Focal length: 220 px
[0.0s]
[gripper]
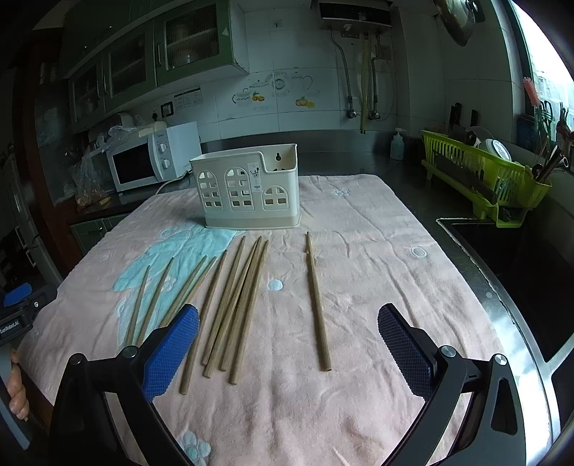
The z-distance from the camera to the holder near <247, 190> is 371 millimetres.
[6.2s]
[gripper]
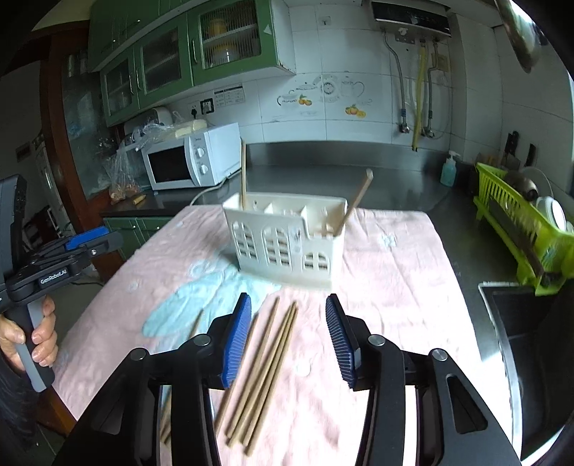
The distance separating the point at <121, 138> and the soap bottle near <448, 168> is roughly 1856 millimetres.
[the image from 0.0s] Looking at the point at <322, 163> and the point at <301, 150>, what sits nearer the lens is the point at <322, 163>.
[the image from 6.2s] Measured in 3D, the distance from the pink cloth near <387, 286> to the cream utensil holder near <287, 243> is 195 millimetres.
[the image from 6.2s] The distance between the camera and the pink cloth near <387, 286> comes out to 359 millimetres.
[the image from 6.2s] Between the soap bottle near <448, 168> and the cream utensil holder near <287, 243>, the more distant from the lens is the soap bottle.
